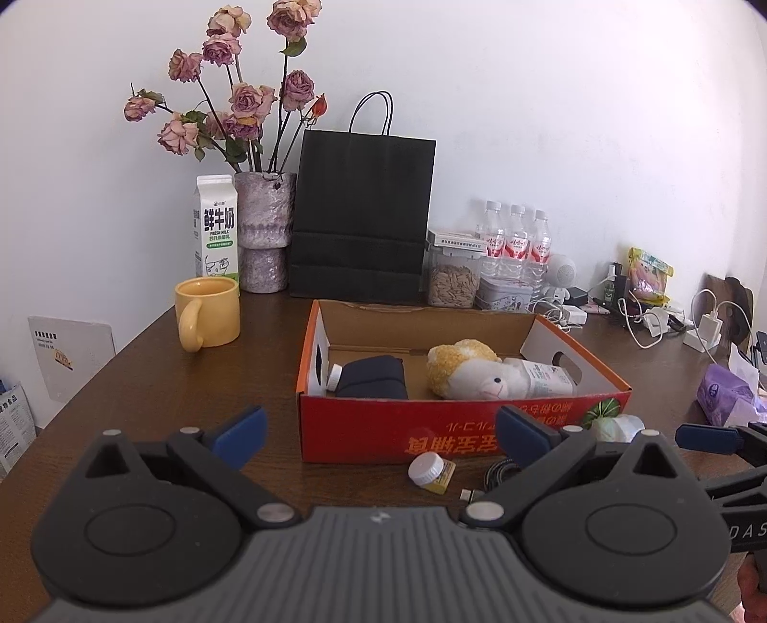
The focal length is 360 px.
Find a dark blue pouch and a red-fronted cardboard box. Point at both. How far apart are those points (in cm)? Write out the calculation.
Dark blue pouch: at (374, 379), depth ≈ 35.0 cm
Red-fronted cardboard box: at (446, 432), depth ≈ 27.6 cm
Difference in the image plane ≈ 6.7 cm
Depth difference = 35.0 - 27.6 = 7.4 cm
Distance = sqrt(difference in the image plane^2 + depth difference^2) = sqrt(6.7^2 + 7.4^2) = 10.0 cm
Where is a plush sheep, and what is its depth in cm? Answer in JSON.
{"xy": [472, 376], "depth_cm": 33.8}
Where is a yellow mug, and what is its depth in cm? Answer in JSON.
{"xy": [209, 312], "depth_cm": 42.9}
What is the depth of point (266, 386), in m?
0.383
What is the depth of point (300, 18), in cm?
34.4
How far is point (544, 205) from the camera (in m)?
0.755
